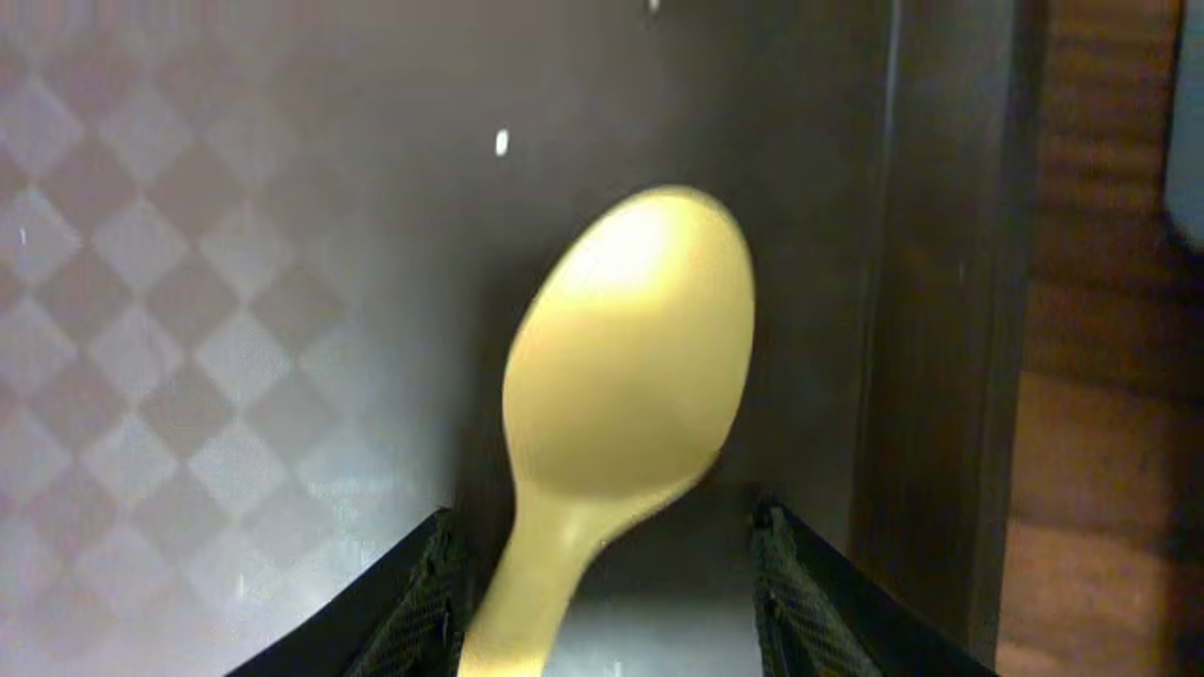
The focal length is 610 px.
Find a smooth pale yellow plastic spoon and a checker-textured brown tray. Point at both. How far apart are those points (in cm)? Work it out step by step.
Smooth pale yellow plastic spoon: at (625, 358), depth ≈ 8.7 cm
Checker-textured brown tray: at (189, 283), depth ≈ 9.9 cm
Offset in the image plane ≈ 7.2 cm
Depth offset = 9.9 − 8.7 = 1.2 cm
Straight-line distance = √(offset in the image plane² + depth offset²) = √(7.2² + 1.2²) = 7.3 cm
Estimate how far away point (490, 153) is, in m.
0.098
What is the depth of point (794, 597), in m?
0.075
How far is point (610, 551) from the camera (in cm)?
9.9
